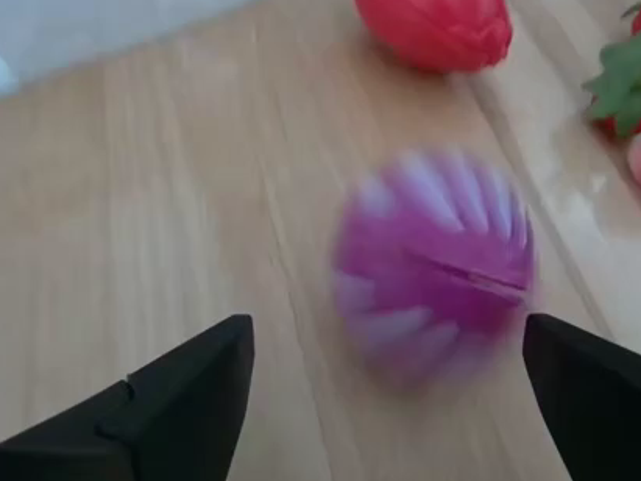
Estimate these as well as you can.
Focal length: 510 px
Quick one: depth of the purple fruit seen at 434,264? Use a full sentence. Answer: The purple fruit seen at 434,264 lies at roughly 11.4 cm from the camera.
Work out whether the spot at pixel 454,289 or the spot at pixel 16,183 is the more distant one. Use a full sentence. Answer: In terms of distance to the camera, between the spot at pixel 454,289 and the spot at pixel 16,183 the larger belongs to the spot at pixel 16,183.
Give me the difference in range between the spot at pixel 398,422 and the spot at pixel 577,416, the first being farther. Use a full sentence. Answer: The range offset of the spot at pixel 398,422 beyond the spot at pixel 577,416 is 4.9 cm.
Looking at this photo, is the spot at pixel 481,250 or the spot at pixel 181,247 farther from where the picture was taken? Use a full sentence. Answer: Of the pair the spot at pixel 481,250 and the spot at pixel 181,247, the one farther out is the spot at pixel 181,247.
Any idea how far the purple fruit seen at 434,264 is from the spot at pixel 398,422? Use a full sentence. Answer: Taking depth into account, the purple fruit seen at 434,264 and the spot at pixel 398,422 are 4.7 cm apart.
